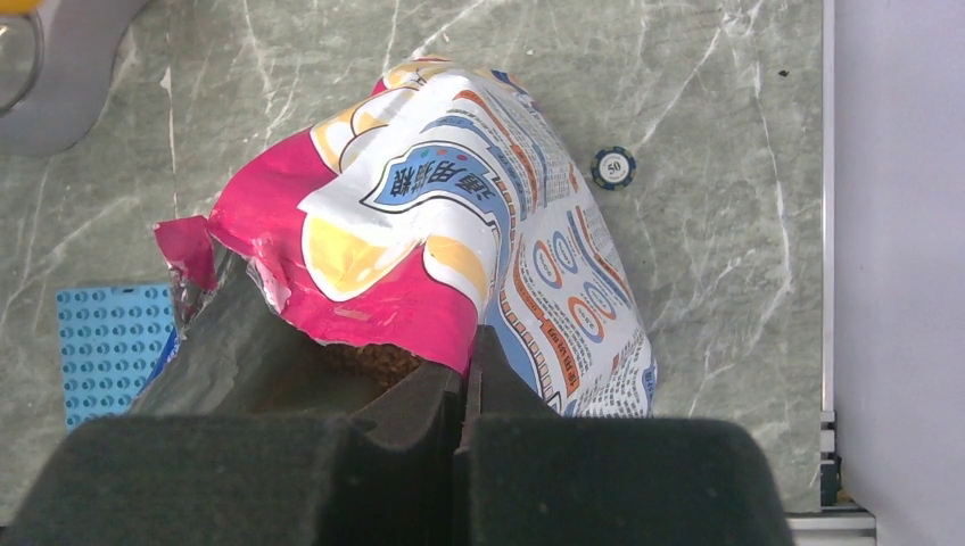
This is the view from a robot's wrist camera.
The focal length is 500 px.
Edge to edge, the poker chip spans 3.9 cm.
